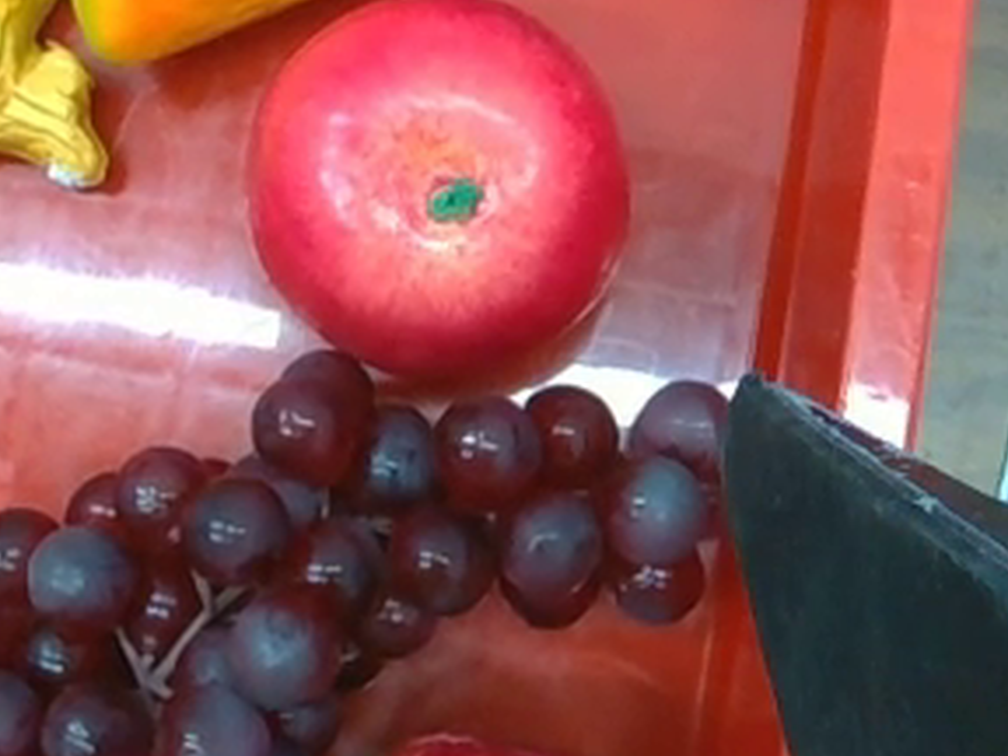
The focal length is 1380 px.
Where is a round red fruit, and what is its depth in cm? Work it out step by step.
Position in the image: (435, 166)
Opposite edges: (356, 11), (514, 354)
Apparent size = √((514 − 356)² + (354 − 11)²) = 378 px
Actual size ≈ 7.2 cm
Distance from the camera = focal length × actual size ÷ apparent size = 1380 × 7.2 ÷ 378 = 26.3 cm
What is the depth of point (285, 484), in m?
0.264
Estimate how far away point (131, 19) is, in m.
0.304
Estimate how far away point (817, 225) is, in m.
0.272
